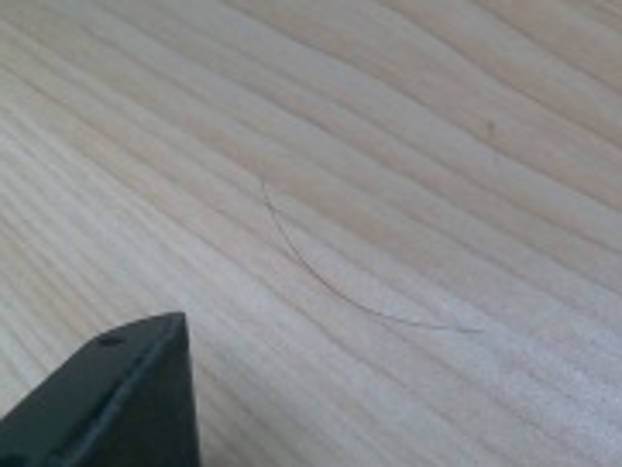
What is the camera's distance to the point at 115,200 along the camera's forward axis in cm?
14.0

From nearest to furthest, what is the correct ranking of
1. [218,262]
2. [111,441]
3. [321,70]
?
[111,441]
[218,262]
[321,70]

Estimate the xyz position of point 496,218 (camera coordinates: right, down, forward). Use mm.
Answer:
(32, -3, 127)

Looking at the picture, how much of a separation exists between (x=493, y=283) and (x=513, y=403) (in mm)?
21

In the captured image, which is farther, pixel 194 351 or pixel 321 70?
pixel 321 70

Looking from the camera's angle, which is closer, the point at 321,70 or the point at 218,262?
the point at 218,262

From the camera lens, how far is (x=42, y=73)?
0.16 metres

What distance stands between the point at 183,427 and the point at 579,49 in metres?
0.11

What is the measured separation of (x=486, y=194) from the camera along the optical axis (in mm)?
130

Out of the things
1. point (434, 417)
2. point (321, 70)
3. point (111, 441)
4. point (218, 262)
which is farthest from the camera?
point (321, 70)

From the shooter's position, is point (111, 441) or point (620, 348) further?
point (620, 348)

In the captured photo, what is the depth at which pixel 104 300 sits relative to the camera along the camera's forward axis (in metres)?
0.13

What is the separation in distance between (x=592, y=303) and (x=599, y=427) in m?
0.02

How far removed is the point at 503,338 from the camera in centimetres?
11.5

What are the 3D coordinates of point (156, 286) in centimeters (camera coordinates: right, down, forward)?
(-2.5, 0.9, 12.9)

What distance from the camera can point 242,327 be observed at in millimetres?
123

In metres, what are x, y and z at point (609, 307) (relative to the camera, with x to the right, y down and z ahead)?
(0.048, 0.012, 0.115)

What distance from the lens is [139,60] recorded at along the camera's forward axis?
0.16 metres

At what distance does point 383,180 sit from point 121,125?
0.05m

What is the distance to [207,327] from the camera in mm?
123

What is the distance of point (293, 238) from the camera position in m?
0.13

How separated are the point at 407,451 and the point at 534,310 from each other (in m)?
0.03

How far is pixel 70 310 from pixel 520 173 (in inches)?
3.17
